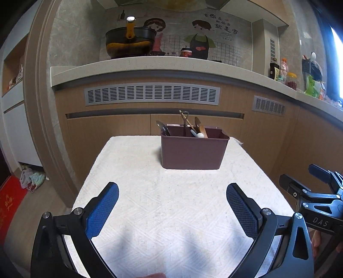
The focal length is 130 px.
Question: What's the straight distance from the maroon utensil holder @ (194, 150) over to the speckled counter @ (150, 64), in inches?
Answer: Approx. 13.7 inches

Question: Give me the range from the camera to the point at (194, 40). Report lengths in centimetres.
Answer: Approx. 81.5 centimetres

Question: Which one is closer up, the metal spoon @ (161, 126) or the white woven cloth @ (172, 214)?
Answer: The white woven cloth

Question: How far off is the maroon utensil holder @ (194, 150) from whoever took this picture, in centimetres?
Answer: Approx. 34.6 centimetres

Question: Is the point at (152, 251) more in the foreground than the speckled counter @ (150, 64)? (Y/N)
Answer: Y

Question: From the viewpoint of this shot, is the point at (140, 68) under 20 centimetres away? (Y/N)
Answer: N

